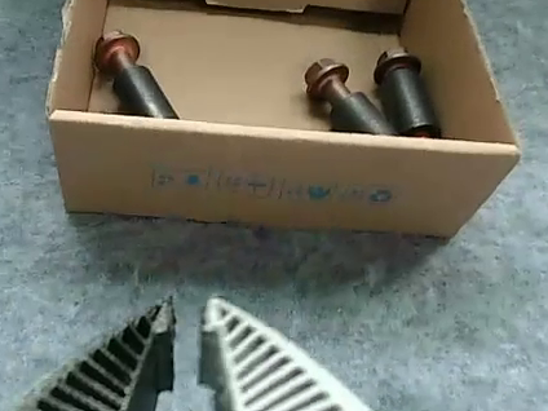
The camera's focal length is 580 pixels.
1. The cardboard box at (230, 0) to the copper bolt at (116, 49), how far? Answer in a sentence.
I get 75 mm.
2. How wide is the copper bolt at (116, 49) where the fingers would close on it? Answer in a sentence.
I'd put it at 18 mm.
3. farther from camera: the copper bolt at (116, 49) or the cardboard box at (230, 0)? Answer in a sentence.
The farther one is the cardboard box.
